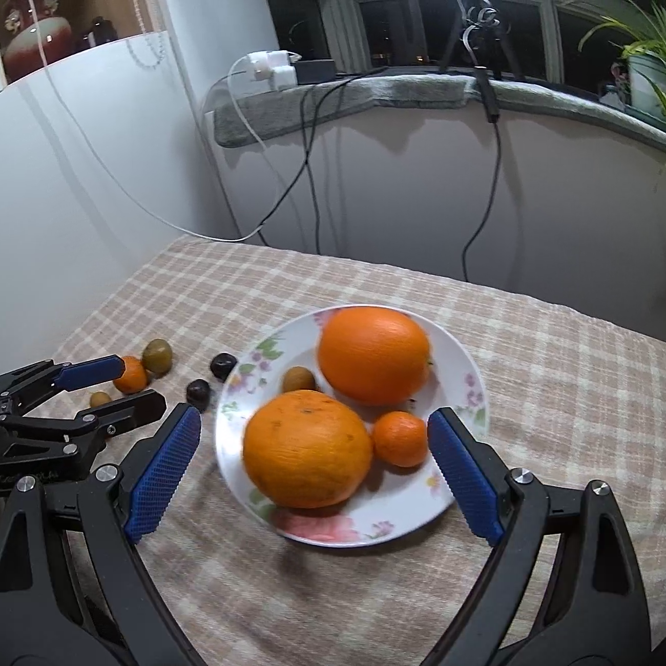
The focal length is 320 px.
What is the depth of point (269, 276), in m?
0.361
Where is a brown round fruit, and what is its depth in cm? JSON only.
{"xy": [296, 378], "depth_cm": 21.9}
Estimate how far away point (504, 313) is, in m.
0.254
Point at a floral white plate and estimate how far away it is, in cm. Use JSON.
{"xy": [393, 502], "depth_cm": 15.4}
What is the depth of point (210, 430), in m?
0.236
